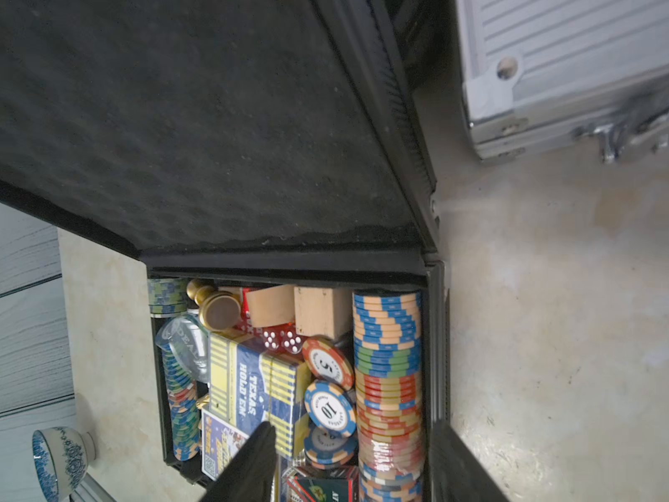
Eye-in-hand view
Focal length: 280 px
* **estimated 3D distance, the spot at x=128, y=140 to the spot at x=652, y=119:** 191 millimetres.
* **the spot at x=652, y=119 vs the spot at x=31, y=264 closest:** The spot at x=652, y=119.
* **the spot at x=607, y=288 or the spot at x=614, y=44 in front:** The spot at x=614, y=44.
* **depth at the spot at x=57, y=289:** 563 millimetres.
